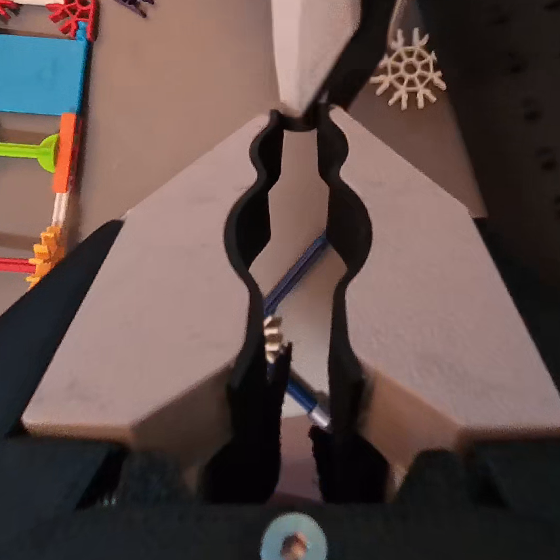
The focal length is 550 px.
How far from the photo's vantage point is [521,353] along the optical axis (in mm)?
74

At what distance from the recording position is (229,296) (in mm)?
82

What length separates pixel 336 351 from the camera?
8.1cm

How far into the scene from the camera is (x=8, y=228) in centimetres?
27.4

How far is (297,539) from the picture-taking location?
0.189ft
